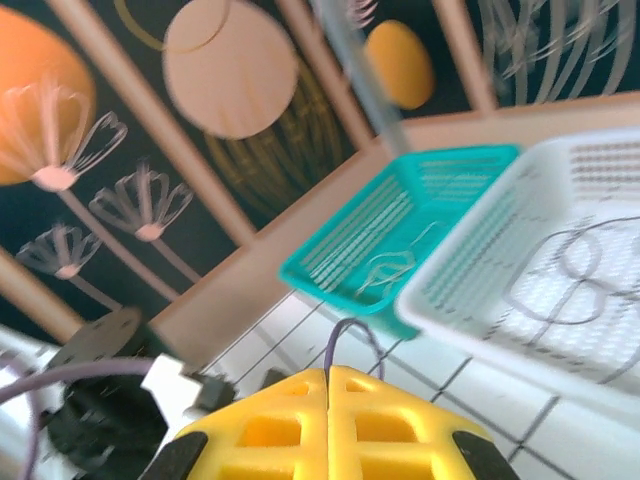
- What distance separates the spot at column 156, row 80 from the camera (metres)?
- Roughly 0.692m.
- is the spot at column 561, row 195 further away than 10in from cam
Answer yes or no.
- Yes.
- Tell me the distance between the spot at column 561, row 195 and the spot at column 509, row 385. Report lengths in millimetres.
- Roughly 290mm.
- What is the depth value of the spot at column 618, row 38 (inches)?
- Roughly 18.9in.
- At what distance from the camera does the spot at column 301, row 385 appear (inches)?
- Roughly 3.2in.
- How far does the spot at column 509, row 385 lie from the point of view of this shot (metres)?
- Roughly 0.410m.
